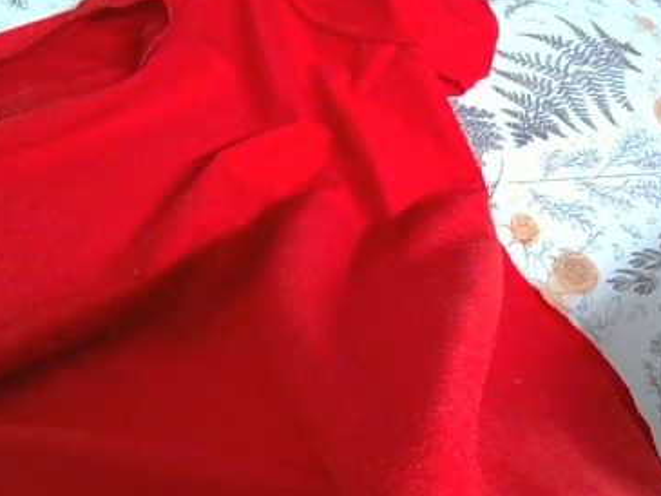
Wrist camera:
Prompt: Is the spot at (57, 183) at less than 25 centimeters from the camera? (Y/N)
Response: N

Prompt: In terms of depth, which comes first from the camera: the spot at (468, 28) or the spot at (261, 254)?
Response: Weighing the spot at (468, 28) against the spot at (261, 254) for camera distance, the nearer is the spot at (261, 254).

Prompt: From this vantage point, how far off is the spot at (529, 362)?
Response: The spot at (529, 362) has a depth from the camera of 34.4 centimeters.

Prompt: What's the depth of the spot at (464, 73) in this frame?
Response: Measured from the camera, the spot at (464, 73) is 45.8 centimeters away.

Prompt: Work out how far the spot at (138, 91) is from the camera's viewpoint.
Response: The z-distance from the camera to the spot at (138, 91) is 39.4 centimeters.

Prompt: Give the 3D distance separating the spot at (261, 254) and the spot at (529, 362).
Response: The direct distance between the spot at (261, 254) and the spot at (529, 362) works out to 14.3 centimeters.

